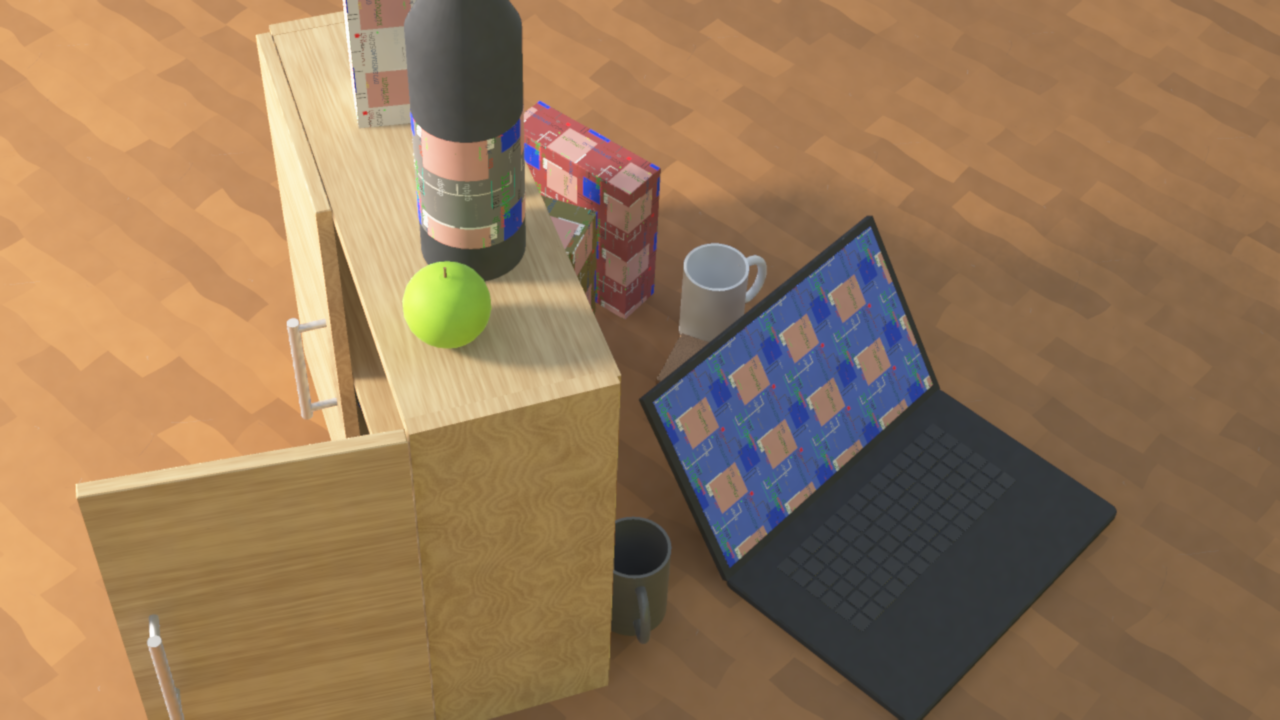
From where the picture was taken, the laptop at pixel (863, 483) is about 6 feet away.
The depth of the mug at pixel (639, 592) is 6 feet.
The scene depth at the surface at (754, 102) is 8 feet.
The estimated depth of the surface at (60, 350) from the camera is 7 feet.
Of the surface at (1266, 343) and the surface at (330, 608), the one in front from the camera's view is the surface at (330, 608).
From the camera's viewpoint, the farther of the surface at (214, 65) and the surface at (674, 710) is the surface at (214, 65).
